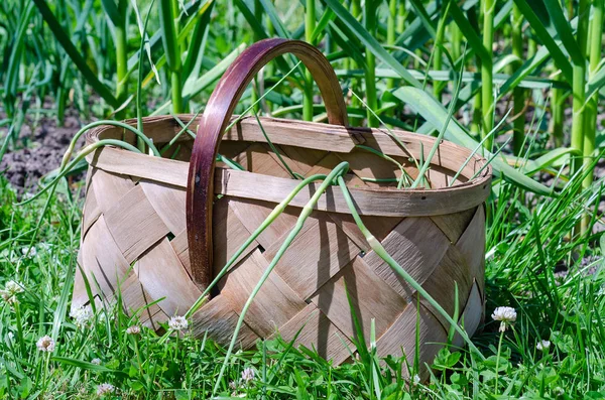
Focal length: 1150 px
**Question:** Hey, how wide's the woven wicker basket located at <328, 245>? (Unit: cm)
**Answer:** 37.8

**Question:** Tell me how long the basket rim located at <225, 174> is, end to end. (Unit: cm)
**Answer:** 38.2

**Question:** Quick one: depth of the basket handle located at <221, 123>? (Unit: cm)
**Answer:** 104.7

